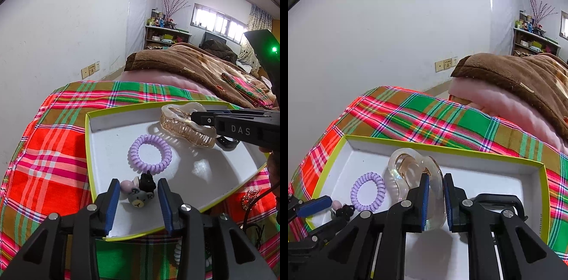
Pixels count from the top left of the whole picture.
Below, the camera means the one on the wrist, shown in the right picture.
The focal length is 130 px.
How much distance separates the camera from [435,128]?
198 millimetres

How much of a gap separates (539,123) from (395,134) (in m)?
0.30

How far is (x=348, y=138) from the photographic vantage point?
180 millimetres

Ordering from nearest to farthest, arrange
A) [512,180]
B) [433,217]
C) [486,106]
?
[433,217] < [512,180] < [486,106]

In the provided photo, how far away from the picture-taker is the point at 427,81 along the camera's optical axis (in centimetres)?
100.5

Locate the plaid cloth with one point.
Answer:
(428, 120)

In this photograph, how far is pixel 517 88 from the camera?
23.7cm

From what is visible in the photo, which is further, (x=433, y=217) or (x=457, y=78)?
(x=457, y=78)

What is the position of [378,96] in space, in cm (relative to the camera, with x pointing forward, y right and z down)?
(28.6, -11.7, -10.2)

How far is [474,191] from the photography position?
135 millimetres

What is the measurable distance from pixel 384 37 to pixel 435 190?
85.3cm

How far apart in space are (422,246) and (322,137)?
0.29 m

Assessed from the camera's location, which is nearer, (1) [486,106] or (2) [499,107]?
(2) [499,107]

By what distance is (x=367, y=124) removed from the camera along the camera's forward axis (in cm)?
22.7

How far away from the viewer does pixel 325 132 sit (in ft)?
0.81

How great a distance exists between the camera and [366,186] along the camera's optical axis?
154 mm

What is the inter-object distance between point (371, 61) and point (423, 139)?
73.5 cm

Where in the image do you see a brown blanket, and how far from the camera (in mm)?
(533,82), 248 mm

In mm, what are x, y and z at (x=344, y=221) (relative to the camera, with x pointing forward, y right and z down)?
(109, -98, 91)
